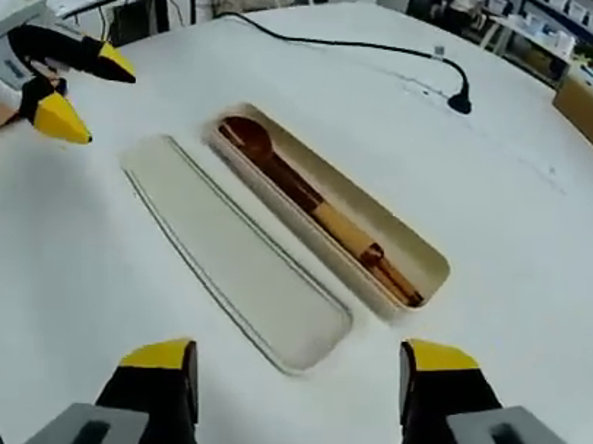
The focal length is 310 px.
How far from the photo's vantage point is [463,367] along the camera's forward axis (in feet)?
0.26

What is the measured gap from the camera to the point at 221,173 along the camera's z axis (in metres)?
0.25

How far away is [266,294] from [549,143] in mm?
501

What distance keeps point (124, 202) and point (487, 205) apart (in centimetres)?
32.3

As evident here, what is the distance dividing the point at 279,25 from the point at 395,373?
25.24 inches

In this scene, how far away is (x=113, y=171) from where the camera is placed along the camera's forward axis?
0.24 metres

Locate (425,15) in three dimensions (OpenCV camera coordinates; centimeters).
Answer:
(191.0, -298.0, 346.1)

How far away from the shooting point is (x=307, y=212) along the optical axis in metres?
0.21

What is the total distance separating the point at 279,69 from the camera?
39.3 cm

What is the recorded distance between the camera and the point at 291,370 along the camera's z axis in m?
0.16

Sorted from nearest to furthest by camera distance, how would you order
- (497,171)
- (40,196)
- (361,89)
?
(40,196), (497,171), (361,89)

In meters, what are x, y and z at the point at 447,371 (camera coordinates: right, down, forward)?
(0.045, 0.046, 0.077)

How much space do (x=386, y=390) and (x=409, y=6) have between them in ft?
15.77

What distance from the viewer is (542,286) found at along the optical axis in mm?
199

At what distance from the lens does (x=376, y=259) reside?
18.8 cm

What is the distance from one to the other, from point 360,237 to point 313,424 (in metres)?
0.12

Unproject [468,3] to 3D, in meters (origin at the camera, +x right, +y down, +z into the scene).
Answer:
(2.366, -2.924, 2.914)

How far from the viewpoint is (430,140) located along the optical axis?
12.26 inches

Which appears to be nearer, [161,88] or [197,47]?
[161,88]

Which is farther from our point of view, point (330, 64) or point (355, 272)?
point (330, 64)

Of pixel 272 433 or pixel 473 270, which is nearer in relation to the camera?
pixel 272 433

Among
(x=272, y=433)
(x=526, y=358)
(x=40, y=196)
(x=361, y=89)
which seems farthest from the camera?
(x=361, y=89)

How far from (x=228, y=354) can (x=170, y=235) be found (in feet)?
0.31
